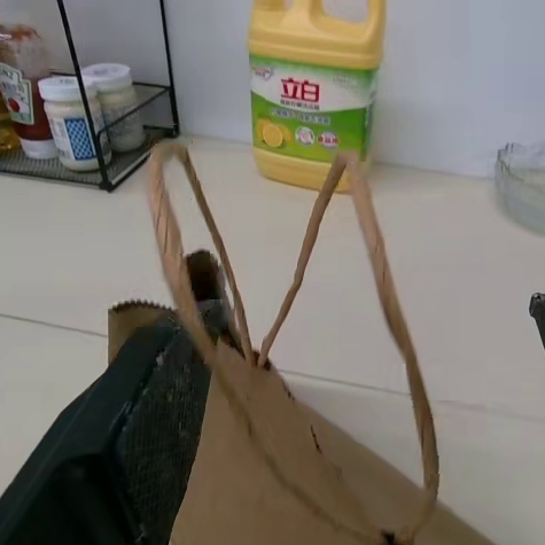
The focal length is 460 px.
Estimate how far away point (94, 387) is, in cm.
6.8
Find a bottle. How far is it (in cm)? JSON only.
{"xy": [313, 60], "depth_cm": 49.6}
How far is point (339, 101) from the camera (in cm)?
51.8
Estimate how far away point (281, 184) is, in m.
0.592
